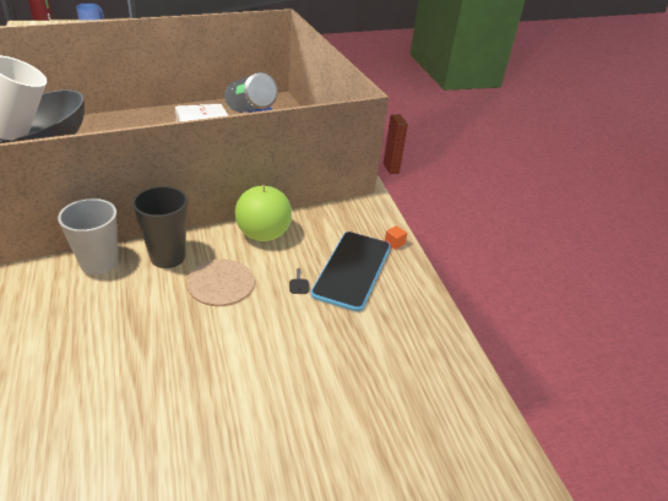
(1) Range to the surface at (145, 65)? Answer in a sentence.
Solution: The camera is separated from the surface at (145, 65) by 108.0 centimeters.
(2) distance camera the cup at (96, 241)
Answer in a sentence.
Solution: The image puts the cup at (96, 241) at a depth of 72.8 centimeters.
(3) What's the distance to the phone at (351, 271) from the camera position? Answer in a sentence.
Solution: The range from the camera to the phone at (351, 271) is 80.0 centimeters.
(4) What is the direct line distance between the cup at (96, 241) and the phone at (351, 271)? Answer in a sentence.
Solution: Taking depth into account, the cup at (96, 241) and the phone at (351, 271) are 33.1 centimeters apart.
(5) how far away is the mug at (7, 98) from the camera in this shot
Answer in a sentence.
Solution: Seen from the camera, the mug at (7, 98) lies at a depth of 77.8 centimeters.
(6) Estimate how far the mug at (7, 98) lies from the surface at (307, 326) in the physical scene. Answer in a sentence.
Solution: The distance separating the surface at (307, 326) and the mug at (7, 98) is roughly 50.2 centimeters.
